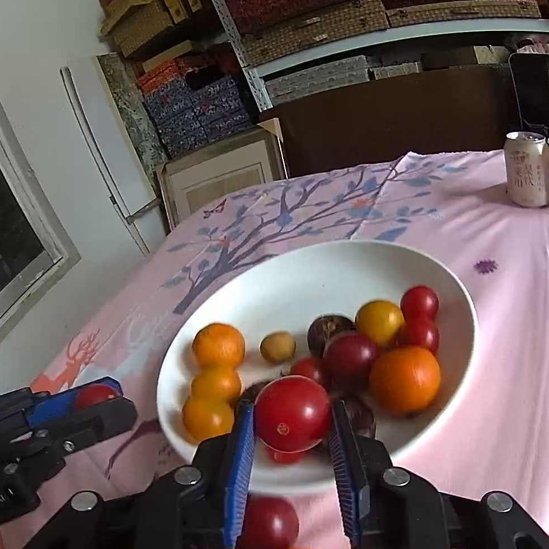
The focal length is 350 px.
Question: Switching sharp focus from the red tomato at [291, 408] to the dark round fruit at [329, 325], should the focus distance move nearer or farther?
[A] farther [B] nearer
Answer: A

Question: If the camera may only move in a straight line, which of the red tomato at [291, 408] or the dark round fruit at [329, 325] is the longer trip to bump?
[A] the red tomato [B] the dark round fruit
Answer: B

